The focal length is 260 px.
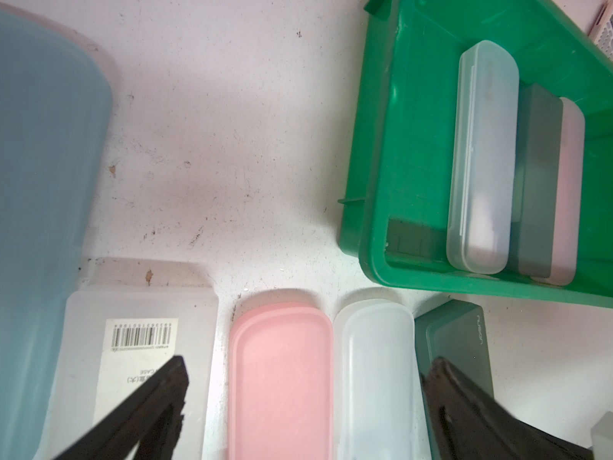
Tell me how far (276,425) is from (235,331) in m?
0.072

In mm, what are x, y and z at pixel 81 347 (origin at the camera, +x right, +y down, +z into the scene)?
(-110, 54, 126)

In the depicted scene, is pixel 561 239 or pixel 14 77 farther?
pixel 561 239

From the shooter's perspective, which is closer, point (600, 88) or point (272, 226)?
point (272, 226)

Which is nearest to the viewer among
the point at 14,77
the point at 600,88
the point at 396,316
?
the point at 14,77

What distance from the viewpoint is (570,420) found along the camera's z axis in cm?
37.3

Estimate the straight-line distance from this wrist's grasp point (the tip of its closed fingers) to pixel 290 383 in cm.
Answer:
10.0

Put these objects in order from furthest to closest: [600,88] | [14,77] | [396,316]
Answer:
1. [600,88]
2. [396,316]
3. [14,77]

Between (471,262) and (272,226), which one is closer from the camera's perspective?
(272,226)

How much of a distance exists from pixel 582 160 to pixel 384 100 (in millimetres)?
345

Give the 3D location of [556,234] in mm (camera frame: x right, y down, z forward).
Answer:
(294, 5, 303)

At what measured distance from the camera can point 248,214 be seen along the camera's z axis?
0.180 meters

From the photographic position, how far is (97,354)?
12.8 centimetres

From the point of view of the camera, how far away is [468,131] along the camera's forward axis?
248mm

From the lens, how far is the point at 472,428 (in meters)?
0.069

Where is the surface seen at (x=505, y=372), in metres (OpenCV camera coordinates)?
(0.236, 0.157, 0.308)

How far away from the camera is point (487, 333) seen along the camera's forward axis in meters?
0.293

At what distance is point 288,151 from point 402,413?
0.242 meters

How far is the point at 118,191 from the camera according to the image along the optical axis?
149 millimetres

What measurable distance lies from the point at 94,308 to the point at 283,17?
0.213 meters

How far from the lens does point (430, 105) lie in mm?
247

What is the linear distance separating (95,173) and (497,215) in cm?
32.9

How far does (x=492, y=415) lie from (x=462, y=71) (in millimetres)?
297

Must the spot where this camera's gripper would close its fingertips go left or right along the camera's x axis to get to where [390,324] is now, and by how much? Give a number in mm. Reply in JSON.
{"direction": "right", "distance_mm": 74}

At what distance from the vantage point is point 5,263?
118 mm

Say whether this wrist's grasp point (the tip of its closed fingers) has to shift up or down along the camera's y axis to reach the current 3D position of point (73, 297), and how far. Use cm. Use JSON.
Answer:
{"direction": "up", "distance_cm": 1.8}

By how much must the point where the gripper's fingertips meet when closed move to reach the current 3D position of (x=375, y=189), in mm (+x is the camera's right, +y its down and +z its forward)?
(42, -72, 59)
